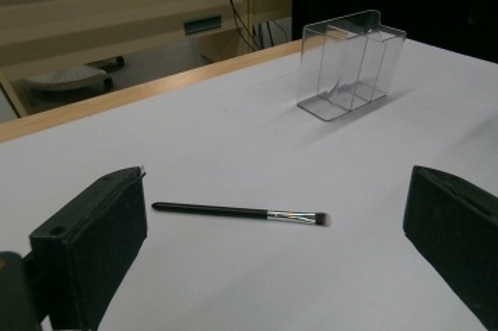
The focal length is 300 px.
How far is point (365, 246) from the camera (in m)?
0.237
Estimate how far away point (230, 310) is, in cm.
20.0
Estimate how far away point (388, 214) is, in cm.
26.1
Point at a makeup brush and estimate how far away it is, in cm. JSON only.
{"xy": [314, 218], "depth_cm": 25.6}
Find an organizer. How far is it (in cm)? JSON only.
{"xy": [351, 48], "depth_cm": 32.3}
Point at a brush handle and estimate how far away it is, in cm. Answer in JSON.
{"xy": [182, 208], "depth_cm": 26.8}
